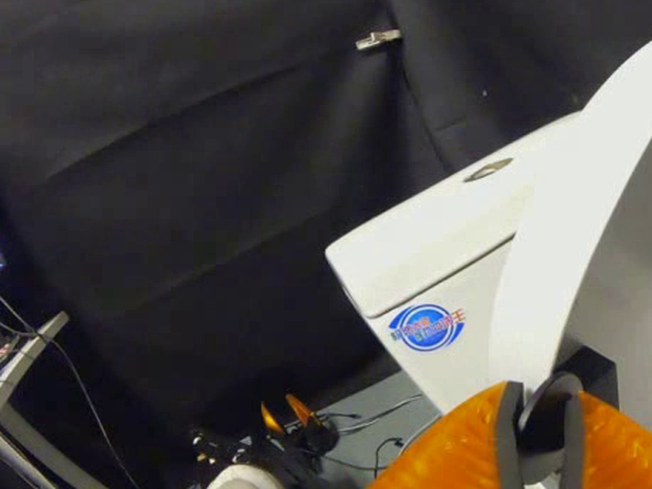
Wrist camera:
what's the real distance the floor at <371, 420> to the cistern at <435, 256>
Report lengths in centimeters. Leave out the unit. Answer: 92.3
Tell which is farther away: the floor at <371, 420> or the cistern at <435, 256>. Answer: floor
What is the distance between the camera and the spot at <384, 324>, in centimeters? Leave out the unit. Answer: 32.8
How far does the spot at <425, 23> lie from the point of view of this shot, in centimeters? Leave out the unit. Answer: 102.5
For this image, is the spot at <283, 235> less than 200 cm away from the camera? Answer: yes
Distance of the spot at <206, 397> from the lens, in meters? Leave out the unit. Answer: 1.182
